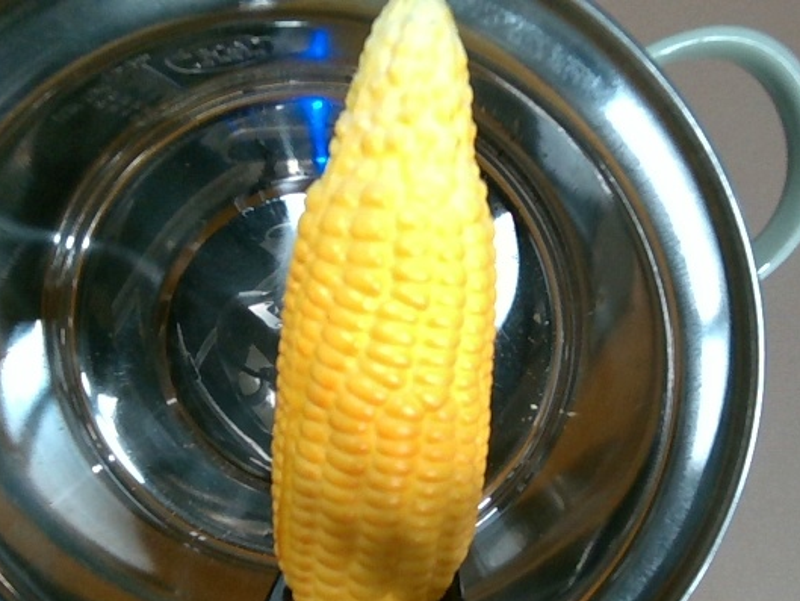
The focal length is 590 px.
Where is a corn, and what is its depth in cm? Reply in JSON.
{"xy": [384, 362], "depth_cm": 10.1}
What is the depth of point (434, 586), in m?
0.12
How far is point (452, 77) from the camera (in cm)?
9.5
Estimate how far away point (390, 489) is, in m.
0.11
